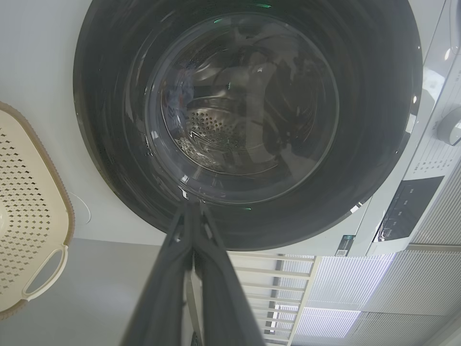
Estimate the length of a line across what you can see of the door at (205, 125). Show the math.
True size: about 41.9 cm
Edge pixels: (79, 125), (405, 125)
Apparent size = 405 - 79 = 326 px
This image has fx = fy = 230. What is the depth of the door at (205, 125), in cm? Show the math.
Depth = focal length * true size / apparent size = 230 * 41.9 / 326 = 29.6 cm
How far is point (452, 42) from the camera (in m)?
0.244
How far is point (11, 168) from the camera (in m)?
0.389
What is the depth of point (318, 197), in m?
0.363
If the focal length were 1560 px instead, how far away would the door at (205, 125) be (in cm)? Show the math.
Depth = focal length * true size / apparent size = 1560 * 41.9 / 326 = 200.5 cm
